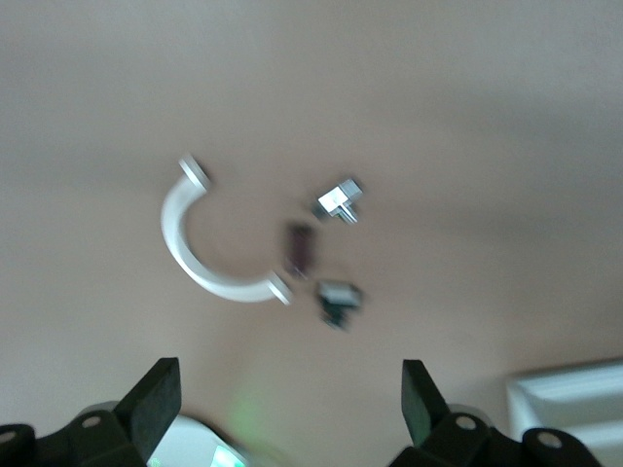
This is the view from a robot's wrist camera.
the curved white clamp L-R distance from jaws: 0.127 m left
the curved white clamp forward separation from the fingertips along the gripper's pointing direction: 0.271 m
Hand cam up/down from the gripper's centerline for the curved white clamp: up
